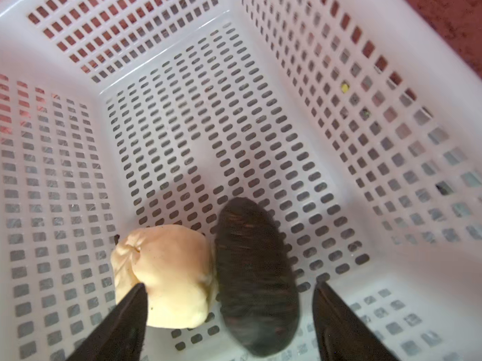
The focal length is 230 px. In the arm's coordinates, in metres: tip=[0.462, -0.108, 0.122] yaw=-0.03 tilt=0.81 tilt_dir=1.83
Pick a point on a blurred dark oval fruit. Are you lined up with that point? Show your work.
Blurred dark oval fruit: at (254, 278)
Where the gripper would land if lowered straight down: (249, 282)
Error right in the image ≈ 0.003 m
Error up in the image ≈ 0.002 m
Image right, in the arm's axes = (cos(yaw), sin(yaw)) = (cos(-0.03), sin(-0.03)) = (1.000, -0.030)
Image up, in the arm's axes = (-sin(yaw), cos(yaw)) = (0.030, 1.000)
Move = error right · image right + error up · image up = 0.003 · (1.000, -0.030) + 0.002 · (0.030, 1.000) = (0.003, 0.002) m
Goal = tip + move = (0.462, -0.108) + (0.003, 0.002) = (0.465, -0.106) m
Distance to move = √(0.003² + 0.002²) = 0.004 m
Lined up (within 0.02 m)? 0.004 < 0.02, so yes
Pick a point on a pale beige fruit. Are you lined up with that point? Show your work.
Pale beige fruit: at (168, 270)
Where the gripper would land if lowered straight down: (249, 282)
Error right in the image ≈ -0.054 m
Error up in the image ≈ 0.004 m
Image right, in the arm's axes = (cos(yaw), sin(yaw)) = (cos(-0.03), sin(-0.03)) = (1.000, -0.030)
Image up, in the arm's axes = (-sin(yaw), cos(yaw)) = (0.030, 1.000)
Move = error right · image right + error up · image up = -0.054 · (1.000, -0.030) + 0.004 · (0.030, 1.000) = (-0.054, 0.006) m
Goal = tip + move = (0.462, -0.108) + (-0.054, 0.006) = (0.408, -0.102) m
Distance to move = √((-0.054)² + 0.006²) = 0.054 m
Lined up (within 0.02 m)? 0.054 ≥ 0.02, so no
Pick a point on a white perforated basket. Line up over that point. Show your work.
White perforated basket: at (150, 34)
Where the gripper would land if lowered straight down: (249, 282)
Error right in the image ≈ -0.110 m
Error up in the image ≈ 0.222 m
Image right, in the arm's axes = (cos(yaw), sin(yaw)) = (cos(-0.03), sin(-0.03)) = (1.000, -0.030)
Image up, in the arm's axes = (-sin(yaw), cos(yaw)) = (0.030, 1.000)
Move = error right · image right + error up · image up = -0.110 · (1.000, -0.030) + 0.222 · (0.030, 1.000) = (-0.103, 0.225) m
Goal = tip + move = (0.462, -0.108) + (-0.103, 0.225) = (0.359, 0.117) m
Distance to move = √((-0.103)² + 0.225²) = 0.247 m
Lined up before the move (within 0.02 m)? 0.247 ≥ 0.02, so no
